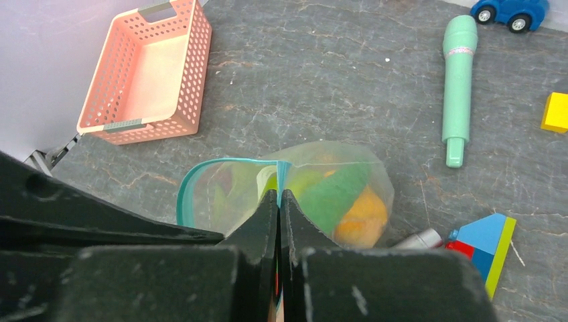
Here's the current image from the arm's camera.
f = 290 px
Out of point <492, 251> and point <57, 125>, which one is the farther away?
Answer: The farther one is point <57, 125>.
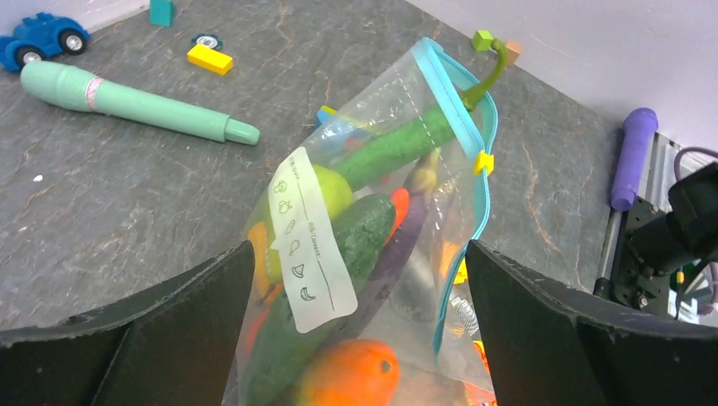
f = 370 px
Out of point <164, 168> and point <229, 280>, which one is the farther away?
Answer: The farther one is point <164, 168>.
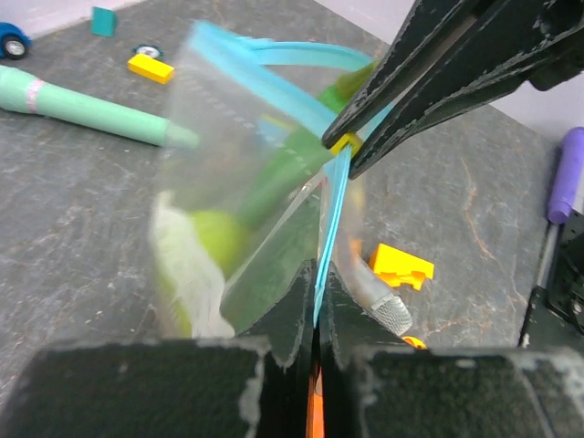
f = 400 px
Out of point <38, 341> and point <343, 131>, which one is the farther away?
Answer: The farther one is point <38, 341>.
